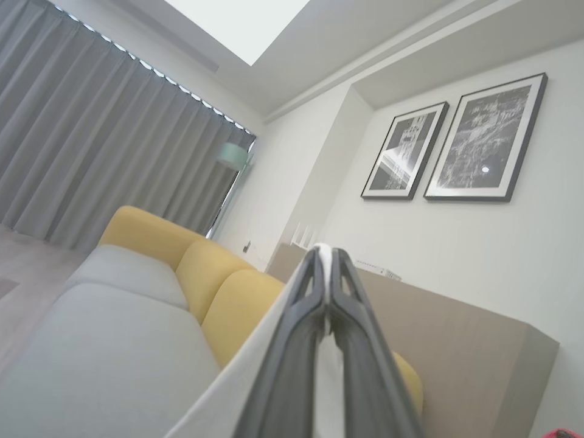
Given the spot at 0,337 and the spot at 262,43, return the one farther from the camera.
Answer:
the spot at 262,43
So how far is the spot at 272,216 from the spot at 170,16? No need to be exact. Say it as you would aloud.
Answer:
eight feet
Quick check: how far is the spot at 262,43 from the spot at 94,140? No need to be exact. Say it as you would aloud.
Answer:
seven feet
